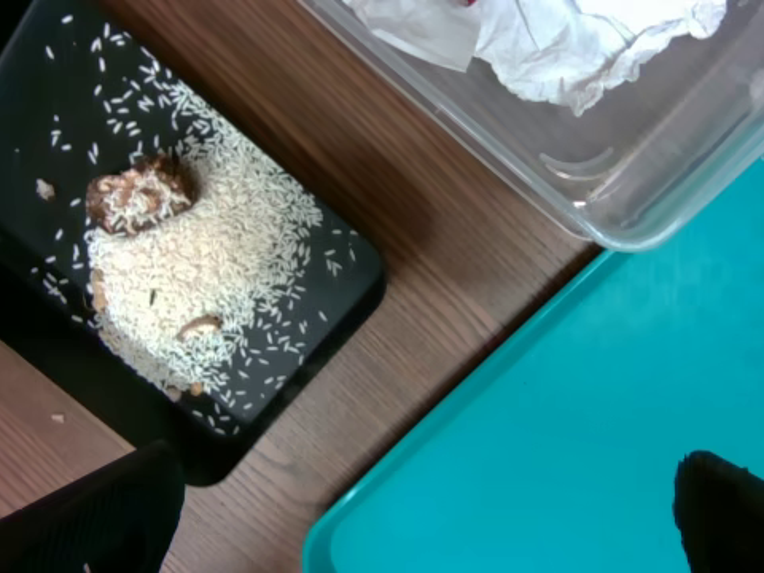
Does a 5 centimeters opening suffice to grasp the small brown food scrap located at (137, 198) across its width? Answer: Yes.
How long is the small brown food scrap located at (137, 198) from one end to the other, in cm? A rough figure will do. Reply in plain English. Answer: From one end to the other, the small brown food scrap located at (137, 198) is roughly 6 centimeters.
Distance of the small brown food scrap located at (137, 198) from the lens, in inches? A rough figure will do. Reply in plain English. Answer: Measured from the camera, the small brown food scrap located at (137, 198) is 11 inches away.
